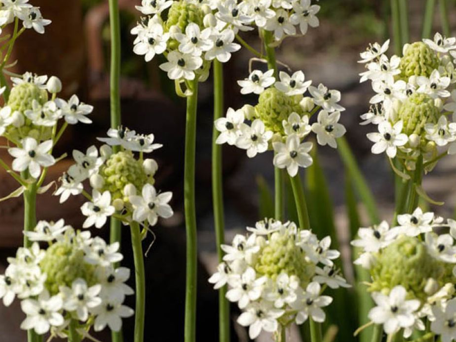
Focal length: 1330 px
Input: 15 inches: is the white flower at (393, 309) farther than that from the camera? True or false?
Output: True
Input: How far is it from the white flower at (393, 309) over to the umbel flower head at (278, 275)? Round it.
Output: About 3 inches
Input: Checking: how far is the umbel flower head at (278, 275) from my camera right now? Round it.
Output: About 30 inches
